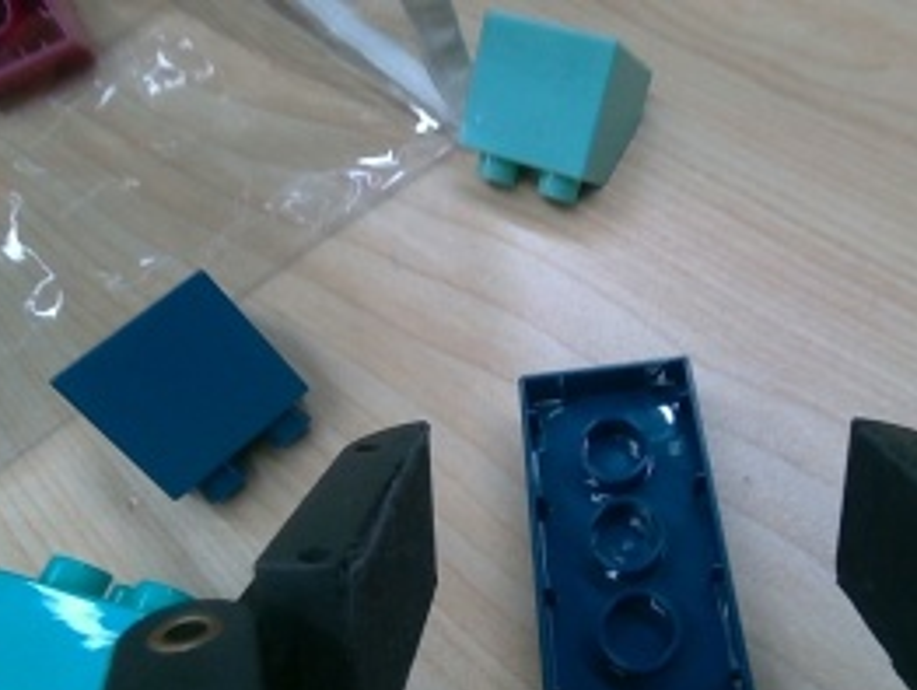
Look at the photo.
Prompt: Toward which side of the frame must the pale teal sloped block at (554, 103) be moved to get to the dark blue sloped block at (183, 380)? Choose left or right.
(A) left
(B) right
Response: A

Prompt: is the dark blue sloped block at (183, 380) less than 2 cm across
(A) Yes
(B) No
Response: B

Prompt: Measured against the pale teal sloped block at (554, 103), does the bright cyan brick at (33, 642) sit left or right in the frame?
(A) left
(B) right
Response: A

